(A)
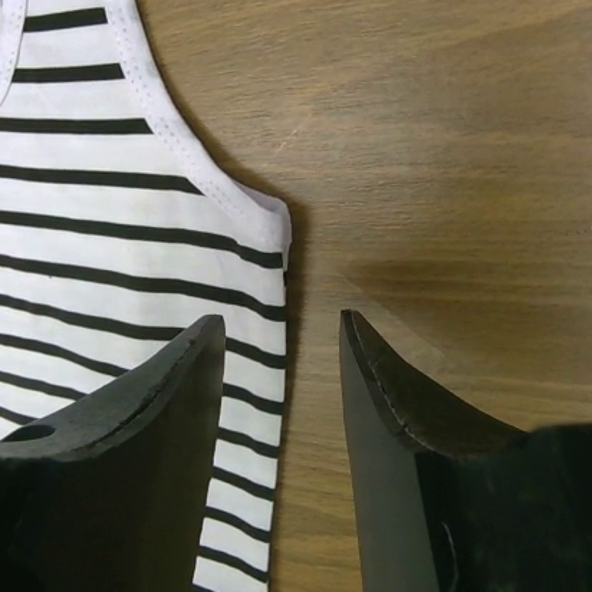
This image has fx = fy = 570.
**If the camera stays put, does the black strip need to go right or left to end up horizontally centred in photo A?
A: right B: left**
A: right

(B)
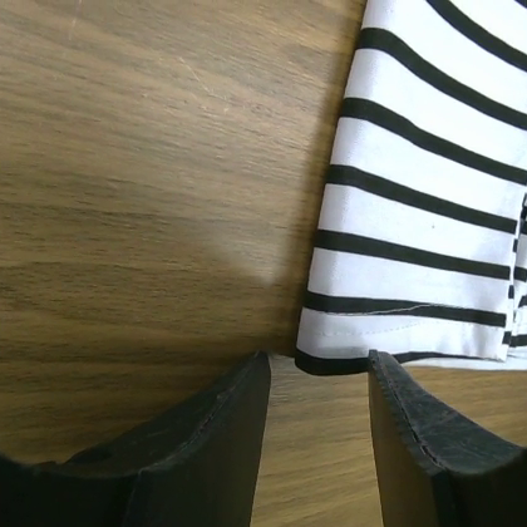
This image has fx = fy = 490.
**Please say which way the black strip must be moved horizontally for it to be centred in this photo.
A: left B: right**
A: left

